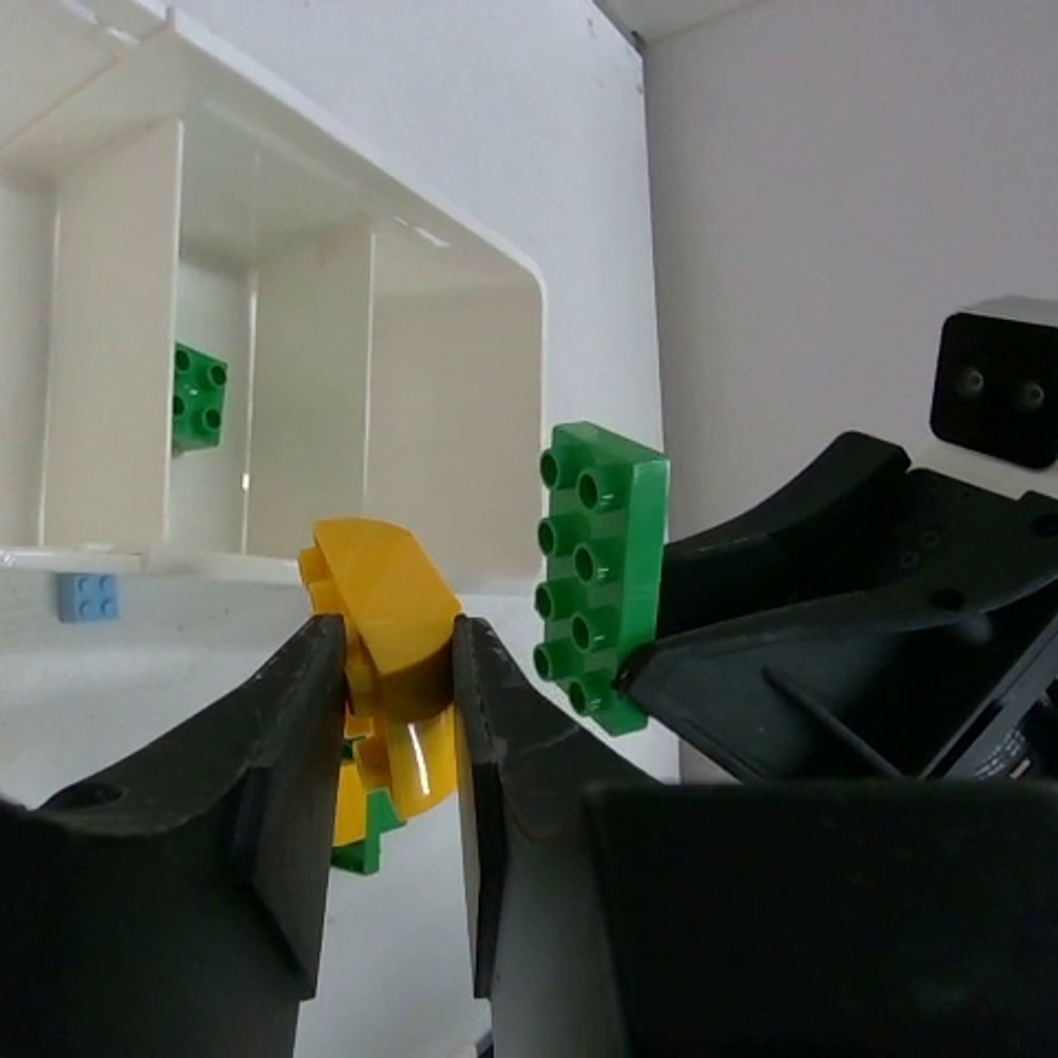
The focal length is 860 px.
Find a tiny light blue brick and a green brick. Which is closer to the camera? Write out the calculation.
Tiny light blue brick: pixel (84, 594), depth: about 28.1 cm
Green brick: pixel (605, 527), depth: about 17.9 cm
Compare the depths: 17.9 < 28.1
Answer: green brick
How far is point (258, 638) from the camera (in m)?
0.356
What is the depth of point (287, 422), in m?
0.334
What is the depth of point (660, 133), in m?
0.787
